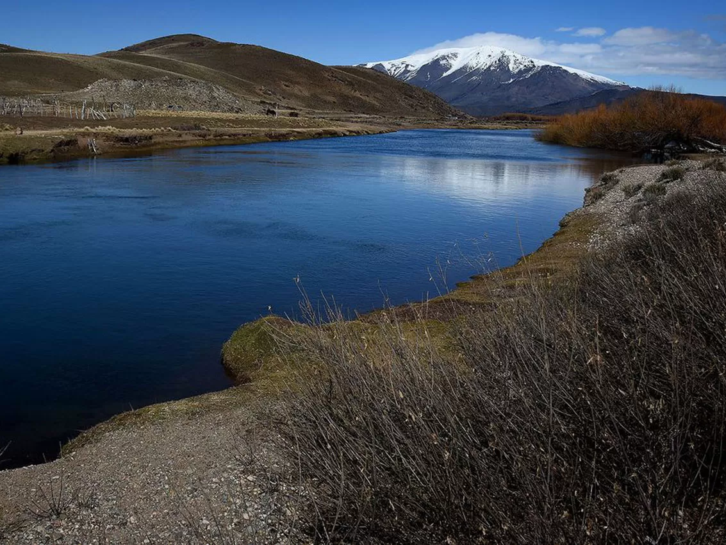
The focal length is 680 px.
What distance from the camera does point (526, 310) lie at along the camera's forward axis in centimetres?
619

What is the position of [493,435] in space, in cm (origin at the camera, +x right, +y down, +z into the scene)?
(82, 103, 427)

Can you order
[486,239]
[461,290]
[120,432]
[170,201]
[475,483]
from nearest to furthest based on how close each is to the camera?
[475,483] < [120,432] < [461,290] < [486,239] < [170,201]

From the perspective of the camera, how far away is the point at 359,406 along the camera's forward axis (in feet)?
15.8

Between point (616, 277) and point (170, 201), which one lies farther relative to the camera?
point (170, 201)

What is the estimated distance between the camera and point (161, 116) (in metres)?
74.1

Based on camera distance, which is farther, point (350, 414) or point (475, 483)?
point (350, 414)

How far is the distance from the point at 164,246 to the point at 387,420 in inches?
697

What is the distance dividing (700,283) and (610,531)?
2560 millimetres

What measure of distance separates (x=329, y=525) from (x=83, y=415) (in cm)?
675

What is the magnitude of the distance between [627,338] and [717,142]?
5418 cm

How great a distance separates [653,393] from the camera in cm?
477

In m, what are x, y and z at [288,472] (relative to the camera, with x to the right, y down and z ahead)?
(-0.62, 1.66, 5.60)

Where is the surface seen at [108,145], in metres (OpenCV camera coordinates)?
(-18.51, -9.25, 48.98)

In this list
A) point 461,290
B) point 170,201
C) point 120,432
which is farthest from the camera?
point 170,201

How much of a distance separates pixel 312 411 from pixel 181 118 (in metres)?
73.5

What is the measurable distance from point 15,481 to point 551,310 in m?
5.86

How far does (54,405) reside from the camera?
1031 cm

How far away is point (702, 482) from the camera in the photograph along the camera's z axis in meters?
3.58

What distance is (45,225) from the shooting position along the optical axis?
2280 cm

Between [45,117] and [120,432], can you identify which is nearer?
[120,432]

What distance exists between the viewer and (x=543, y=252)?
62.8 feet

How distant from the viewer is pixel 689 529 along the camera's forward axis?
349 centimetres
